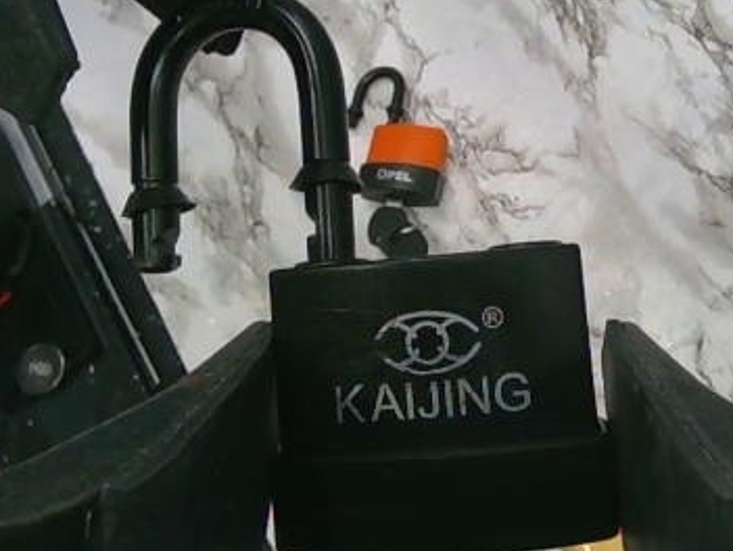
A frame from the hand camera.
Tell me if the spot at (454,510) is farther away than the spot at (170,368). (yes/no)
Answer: no
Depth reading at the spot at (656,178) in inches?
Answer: 16.6 inches
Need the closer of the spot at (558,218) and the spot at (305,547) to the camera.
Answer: the spot at (305,547)
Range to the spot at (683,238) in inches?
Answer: 16.2 inches
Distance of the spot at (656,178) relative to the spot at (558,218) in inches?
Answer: 2.2 inches
